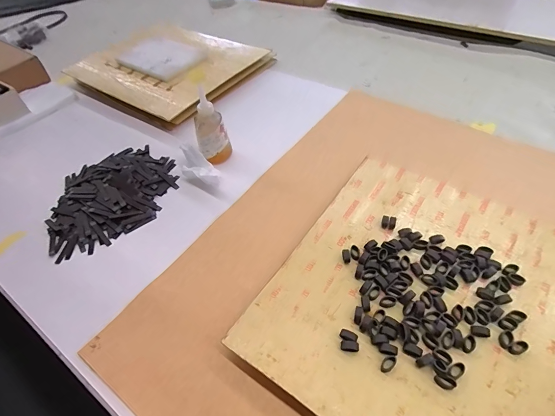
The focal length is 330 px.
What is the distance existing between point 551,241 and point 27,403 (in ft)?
6.675

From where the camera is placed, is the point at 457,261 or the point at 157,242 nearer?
the point at 457,261

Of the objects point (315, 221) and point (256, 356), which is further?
point (315, 221)

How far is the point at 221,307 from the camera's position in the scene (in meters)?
0.476

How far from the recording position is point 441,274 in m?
0.476

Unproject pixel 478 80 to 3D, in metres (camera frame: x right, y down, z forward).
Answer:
(0.505, -0.320, 0.838)

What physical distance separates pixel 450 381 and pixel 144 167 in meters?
0.620

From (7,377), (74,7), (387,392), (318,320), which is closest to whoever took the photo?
(387,392)

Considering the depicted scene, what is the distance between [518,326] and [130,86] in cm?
90.3

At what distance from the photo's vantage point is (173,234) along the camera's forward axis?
647 mm

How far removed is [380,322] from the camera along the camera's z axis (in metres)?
0.436

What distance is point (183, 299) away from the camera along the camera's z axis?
1.584 ft

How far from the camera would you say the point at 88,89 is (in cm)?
83.7

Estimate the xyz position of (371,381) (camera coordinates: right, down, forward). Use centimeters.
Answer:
(11.2, 20.7, 39.7)

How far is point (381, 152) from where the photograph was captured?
66.2 cm

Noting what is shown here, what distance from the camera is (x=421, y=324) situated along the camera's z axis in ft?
1.418

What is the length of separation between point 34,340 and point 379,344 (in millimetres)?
1670

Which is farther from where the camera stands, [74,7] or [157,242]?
[74,7]

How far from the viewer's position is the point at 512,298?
0.456 metres

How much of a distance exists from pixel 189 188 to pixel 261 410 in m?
0.412

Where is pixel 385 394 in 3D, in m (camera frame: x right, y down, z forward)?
(0.125, 0.217, 0.387)

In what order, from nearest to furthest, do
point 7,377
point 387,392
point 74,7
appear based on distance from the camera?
point 387,392 < point 74,7 < point 7,377

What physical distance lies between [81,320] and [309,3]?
4.040ft
